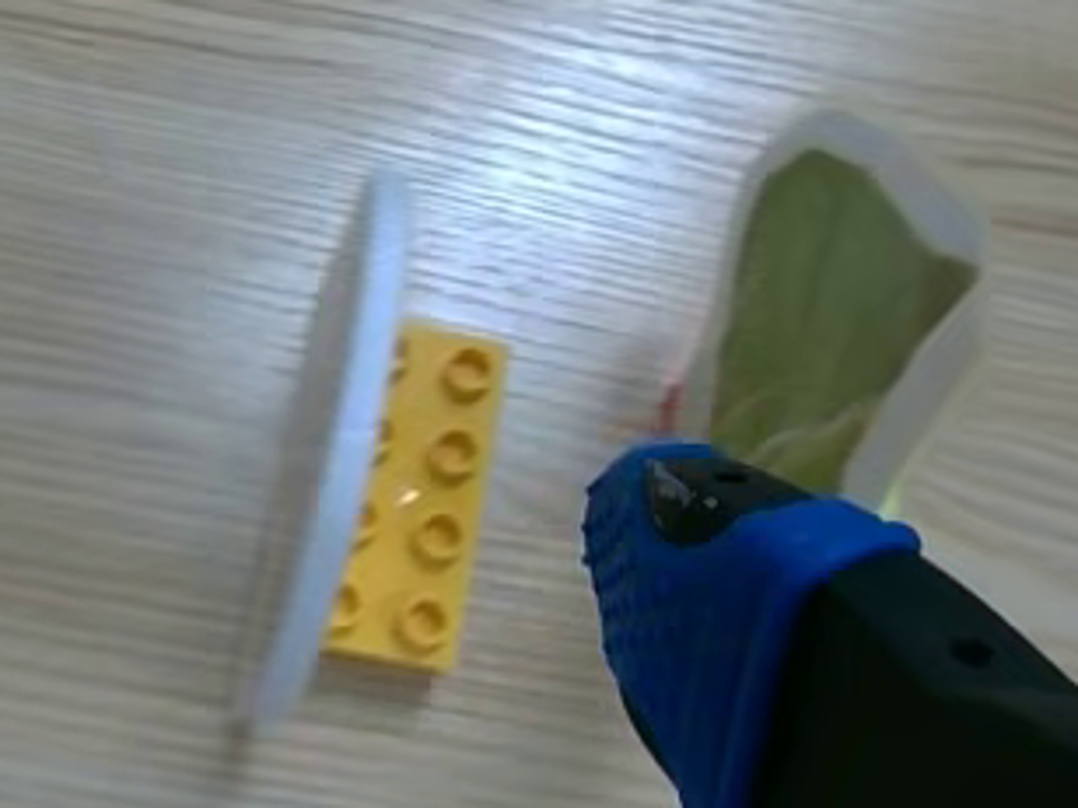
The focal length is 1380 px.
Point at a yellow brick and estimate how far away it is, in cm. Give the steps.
Position in the image: (400, 606)
Edge pixels: (390, 661), (455, 335)
Size in pixels = √((455 − 390)² + (661 − 335)²) = 332 px
Actual size ≈ 6.3 cm
Depth = focal length × actual size ÷ size in pixels = 1380 × 6.3 ÷ 332 = 26.2 cm
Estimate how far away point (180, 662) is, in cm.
27.3
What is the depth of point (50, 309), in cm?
28.6
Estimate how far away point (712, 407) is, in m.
0.256
